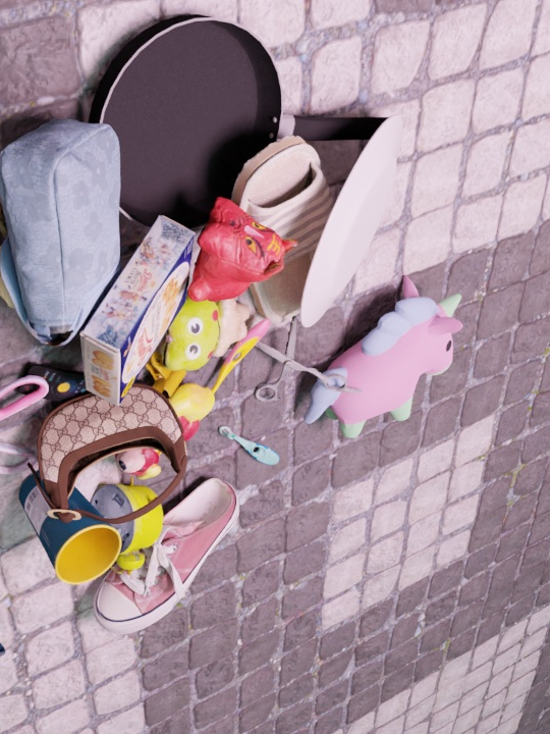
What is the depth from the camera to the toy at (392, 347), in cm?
118.7
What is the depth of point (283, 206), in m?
0.971
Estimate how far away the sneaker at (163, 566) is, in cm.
116.0
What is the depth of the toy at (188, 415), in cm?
107.4
